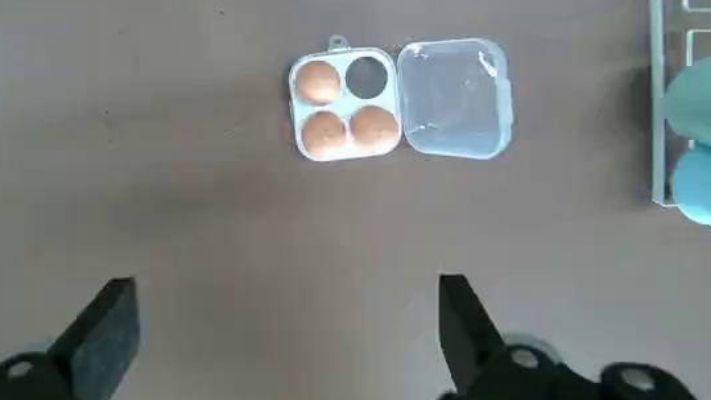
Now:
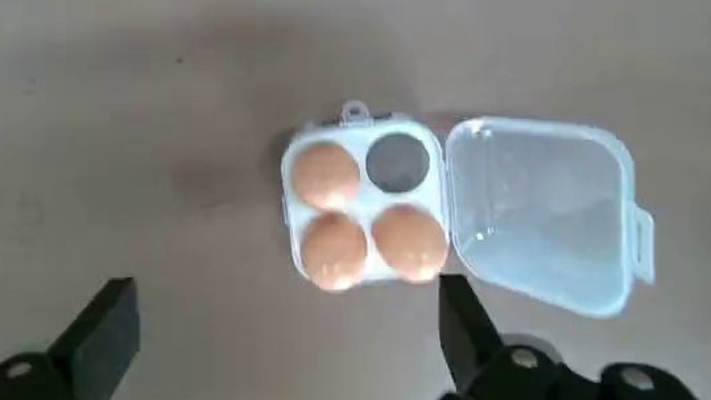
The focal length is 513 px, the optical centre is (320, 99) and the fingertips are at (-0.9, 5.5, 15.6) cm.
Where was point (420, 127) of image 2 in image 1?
[381, 52]
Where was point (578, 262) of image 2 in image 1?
[475, 128]
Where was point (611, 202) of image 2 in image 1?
[493, 84]
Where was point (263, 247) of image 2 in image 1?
[276, 144]
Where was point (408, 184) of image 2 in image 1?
[374, 92]
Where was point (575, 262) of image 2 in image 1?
[474, 128]
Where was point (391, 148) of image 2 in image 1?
[362, 67]
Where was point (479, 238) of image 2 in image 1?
[421, 127]
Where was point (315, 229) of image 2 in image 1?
[311, 119]
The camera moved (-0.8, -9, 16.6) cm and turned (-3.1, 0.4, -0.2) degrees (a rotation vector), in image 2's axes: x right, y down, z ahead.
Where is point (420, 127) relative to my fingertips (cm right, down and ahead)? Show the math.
Match in image 1: (381, 52)
Lens distortion: small
With the camera's turn undone = (381, 52) rotated by (3.1, -0.4, 0.2) degrees = (378, 24)
Disparity in y = 24 - 127 = -103 px
Pixels from centre = 24 - 99 = -75 px
Depth = (focal length * move down - pixels from centre * move ahead) / disparity = (513 * (-9) - (-75) * 16.6) / (-103) = (-4617 - (-1245)) / (-103) = -3372 / (-103) = 32.7 cm
Right of the camera = (x - centre x) * depth / focal length = (420 - 320) * 32.7 / 513 = 6.4 cm
Down from the camera = (y - centre y) * depth / focal length = (127 - 99) * 32.7 / 513 = 1.8 cm
Offset = (right, down, depth) - fingertips = (6.4, 1.8, 32.7) - (-0.9, 5.5, 15.6) = (7.3, -3.7, 17.1) cm
Between the fingers? no
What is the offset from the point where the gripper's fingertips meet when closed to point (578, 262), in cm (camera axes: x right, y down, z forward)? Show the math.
Match in image 1: (475, 128)
Lens distortion: small
With the camera's turn undone = (475, 128) rotated by (3.1, -0.4, 0.2) degrees = (471, 101)
Disparity in y = 101 - 262 = -161 px
Pixels from centre = 101 - 99 = 2 px
Depth = (focal length * move down - pixels from centre * move ahead) / disparity = (513 * (-9) - 2 * 16.6) / (-161) = (-4617 - 33.2) / (-161) = -4650.2 / (-161) = 28.9 cm
Right of the camera: about 14.7 cm
Down from the camera: about 9.2 cm
Offset = (right, down, depth) - fingertips = (14.7, 9.2, 28.9) - (-0.9, 5.5, 15.6) = (15.6, 3.7, 13.3) cm
Between the fingers? no
